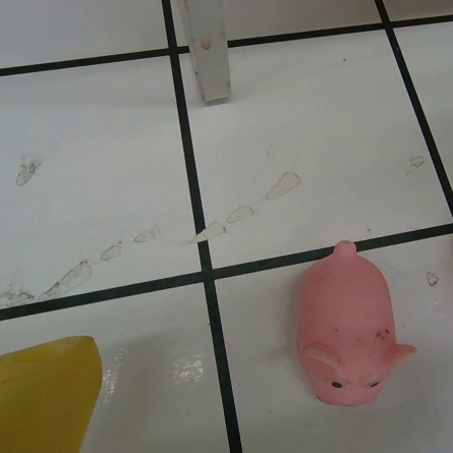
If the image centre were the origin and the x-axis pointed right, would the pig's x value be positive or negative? positive
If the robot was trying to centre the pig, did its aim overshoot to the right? no
